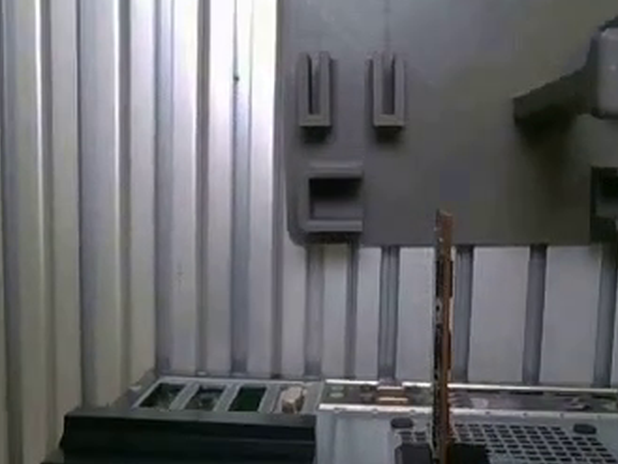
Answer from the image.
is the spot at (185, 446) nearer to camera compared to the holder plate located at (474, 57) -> yes
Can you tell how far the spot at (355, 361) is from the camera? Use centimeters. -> 39.0 centimeters
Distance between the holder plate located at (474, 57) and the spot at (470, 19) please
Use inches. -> 0.7 inches
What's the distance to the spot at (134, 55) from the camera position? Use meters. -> 0.386 meters
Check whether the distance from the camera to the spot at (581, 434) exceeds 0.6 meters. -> no
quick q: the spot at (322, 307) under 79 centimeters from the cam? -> yes
